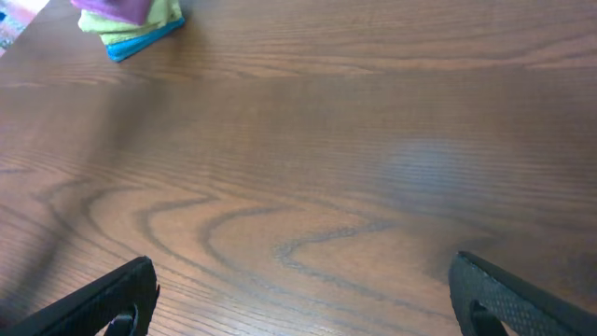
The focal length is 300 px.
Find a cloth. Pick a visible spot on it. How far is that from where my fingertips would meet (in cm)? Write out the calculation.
Where the fingertips would meet: pixel (295, 277), depth: about 9.5 cm
Cloth: pixel (129, 47), depth: about 54.0 cm
Forward = object depth - fingertip depth = 54.0 - 9.5 = 44.5 cm
Right of the fingertips: about -30.0 cm
Down from the fingertips: about -25.0 cm
Straight-line distance = sqrt(forward^2 + right^2 + down^2) = sqrt(44.5^2 + (-30.0)^2 + (-25.0)^2) = 59.2 cm
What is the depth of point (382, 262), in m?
0.260
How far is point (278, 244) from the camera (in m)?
0.298
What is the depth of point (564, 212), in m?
0.235
